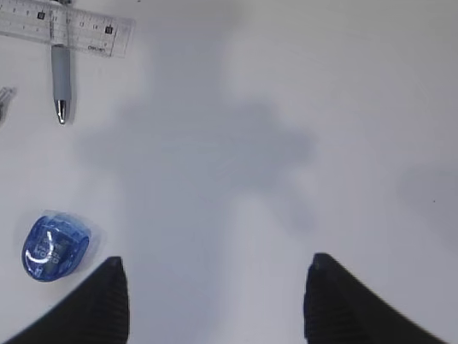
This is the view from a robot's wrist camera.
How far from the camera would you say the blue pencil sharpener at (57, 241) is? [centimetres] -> It's about 28.1 cm away.
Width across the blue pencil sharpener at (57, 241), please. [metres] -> Just about 0.038 m.
